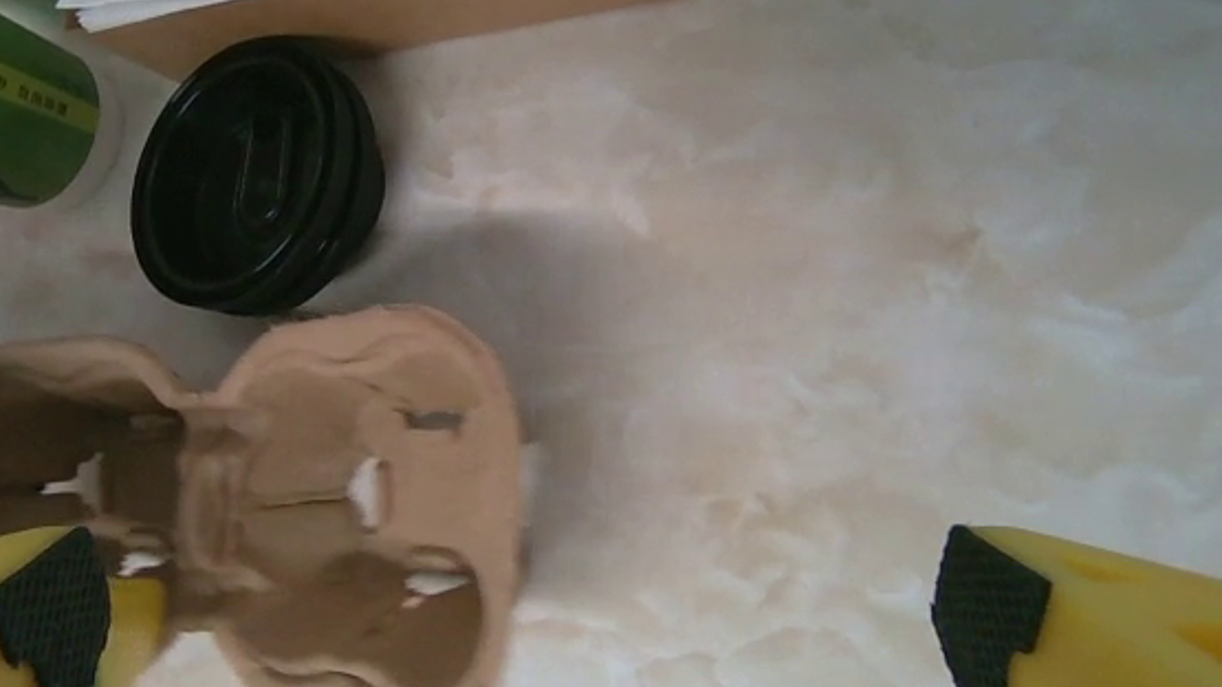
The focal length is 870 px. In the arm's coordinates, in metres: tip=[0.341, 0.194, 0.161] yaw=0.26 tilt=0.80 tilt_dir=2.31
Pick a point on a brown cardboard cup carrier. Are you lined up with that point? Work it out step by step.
Brown cardboard cup carrier: pixel (329, 500)
Spot straight below the gripper: (762, 502)
Gap right in the picture ≈ -0.120 m
Gap up in the picture ≈ 0.000 m
Picture right, in the arm's axes = (cos(yaw), sin(yaw)) = (cos(0.26), sin(0.26)) = (0.966, 0.257)
Picture up, in the arm's axes = (-sin(yaw), cos(yaw)) = (-0.257, 0.966)
Move = gap right × picture right + gap up × picture up = -0.120 × (0.966, 0.257) + 0.000 × (-0.257, 0.966) = (-0.116, -0.031) m
New position = tip + move = (0.341, 0.194) + (-0.116, -0.031) = (0.225, 0.163) m
Length of the move = √((-0.116)² + (-0.031)²) = 0.120 m
Lined up (within 0.02 m)? 0.120 ≥ 0.02, so no
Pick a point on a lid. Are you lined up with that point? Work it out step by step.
Lid: pixel (260, 179)
Spot straight below the gripper: (762, 502)
Gap right in the picture ≈ -0.152 m
Gap up in the picture ≈ 0.102 m
Picture right, in the arm's axes = (cos(yaw), sin(yaw)) = (cos(0.26), sin(0.26)) = (0.966, 0.257)
Picture up, in the arm's axes = (-sin(yaw), cos(yaw)) = (-0.257, 0.966)
Move = gap right × picture right + gap up × picture up = -0.152 × (0.966, 0.257) + 0.102 × (-0.257, 0.966) = (-0.173, 0.059) m
New position = tip + move = (0.341, 0.194) + (-0.173, 0.059) = (0.168, 0.253) m
Length of the move = √((-0.173)² + 0.059²) = 0.183 m
Lined up (within 0.02 m)? 0.183 ≥ 0.02, so no
